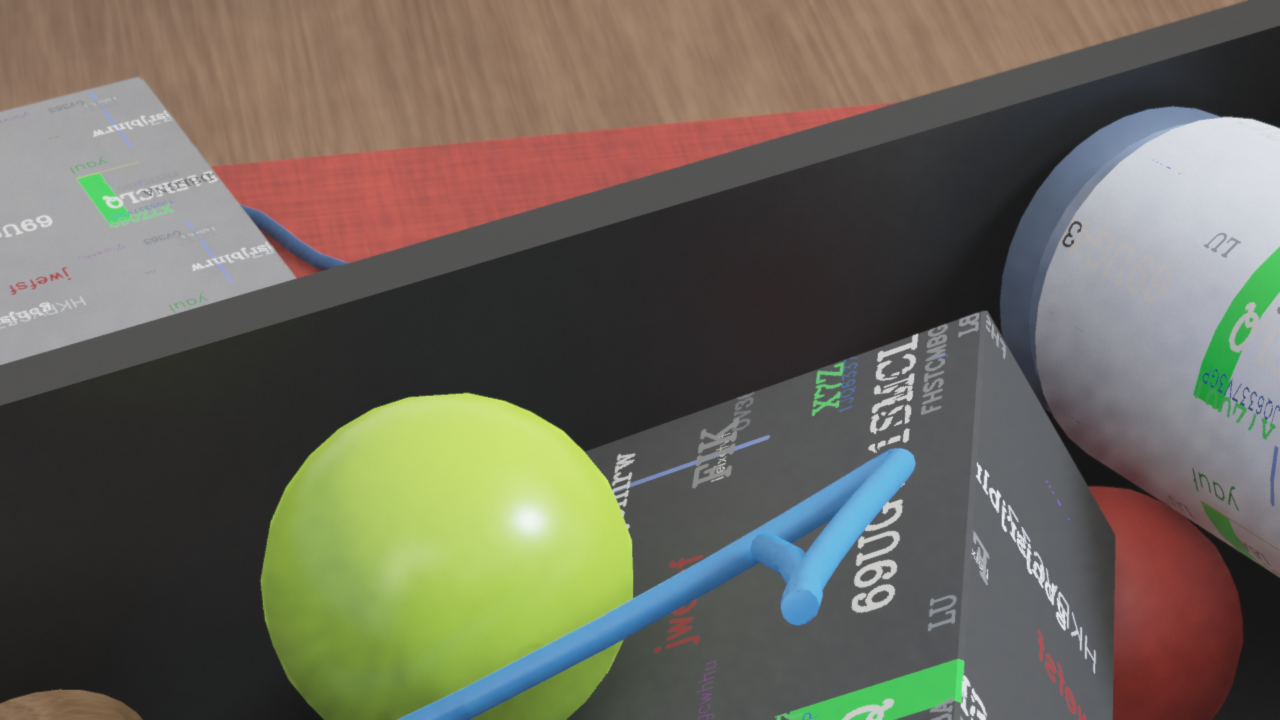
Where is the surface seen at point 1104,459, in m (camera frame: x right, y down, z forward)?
(0.097, 0.021, 0.751)

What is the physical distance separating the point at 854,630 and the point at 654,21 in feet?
6.97

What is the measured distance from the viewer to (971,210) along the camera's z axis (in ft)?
2.50

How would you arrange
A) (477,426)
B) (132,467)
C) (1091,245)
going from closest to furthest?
(477,426), (132,467), (1091,245)

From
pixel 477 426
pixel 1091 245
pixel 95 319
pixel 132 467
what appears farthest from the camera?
pixel 95 319

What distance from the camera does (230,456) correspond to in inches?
27.40

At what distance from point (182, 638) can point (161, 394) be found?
2.40 inches

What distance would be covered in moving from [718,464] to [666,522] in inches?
0.64

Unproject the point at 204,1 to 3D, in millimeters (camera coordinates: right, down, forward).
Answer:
(-331, -273, 2746)

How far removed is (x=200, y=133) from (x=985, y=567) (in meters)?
2.01

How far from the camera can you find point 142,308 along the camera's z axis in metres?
0.83

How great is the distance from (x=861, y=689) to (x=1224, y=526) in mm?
123

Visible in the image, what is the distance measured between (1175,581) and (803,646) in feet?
0.39

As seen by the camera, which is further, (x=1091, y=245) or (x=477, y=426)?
(x=1091, y=245)

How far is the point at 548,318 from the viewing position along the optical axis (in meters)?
0.72

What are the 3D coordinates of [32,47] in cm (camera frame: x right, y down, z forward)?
(-45.3, -23.3, 268.9)

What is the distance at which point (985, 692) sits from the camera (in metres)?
0.62

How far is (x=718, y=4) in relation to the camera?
2757 mm

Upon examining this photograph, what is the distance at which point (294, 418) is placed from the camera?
699 mm

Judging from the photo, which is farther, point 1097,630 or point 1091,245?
point 1091,245

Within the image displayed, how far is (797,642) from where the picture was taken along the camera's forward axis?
0.64 m

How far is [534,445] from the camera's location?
24.80 inches

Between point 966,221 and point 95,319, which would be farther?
point 95,319
